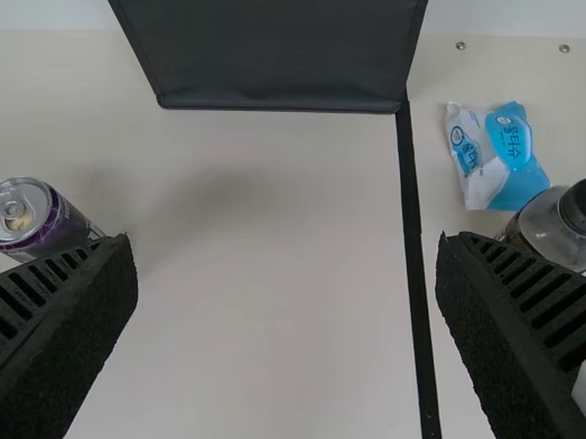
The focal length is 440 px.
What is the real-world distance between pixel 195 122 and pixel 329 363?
31.6 cm

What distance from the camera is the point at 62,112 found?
0.545 meters

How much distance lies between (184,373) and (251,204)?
183 millimetres

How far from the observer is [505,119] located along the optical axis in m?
0.448

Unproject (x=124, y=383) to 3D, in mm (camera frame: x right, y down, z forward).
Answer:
(-154, 151, 413)

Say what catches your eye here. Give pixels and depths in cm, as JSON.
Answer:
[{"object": "purple can", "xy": [33, 221], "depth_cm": 31.8}]

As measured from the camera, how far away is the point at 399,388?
0.401m

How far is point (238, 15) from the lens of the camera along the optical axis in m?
0.414

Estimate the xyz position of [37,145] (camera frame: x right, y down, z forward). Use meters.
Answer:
(-0.297, -0.087, 0.526)

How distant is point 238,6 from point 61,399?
0.396 metres

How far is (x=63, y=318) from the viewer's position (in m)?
0.083

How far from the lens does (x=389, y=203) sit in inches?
18.90

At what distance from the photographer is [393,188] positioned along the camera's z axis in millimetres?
487

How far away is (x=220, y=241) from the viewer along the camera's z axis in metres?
0.468

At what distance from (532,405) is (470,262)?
1.43 inches

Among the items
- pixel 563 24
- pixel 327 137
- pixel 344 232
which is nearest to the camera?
pixel 344 232

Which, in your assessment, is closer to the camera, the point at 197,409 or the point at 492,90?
the point at 197,409

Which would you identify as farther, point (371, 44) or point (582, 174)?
point (582, 174)
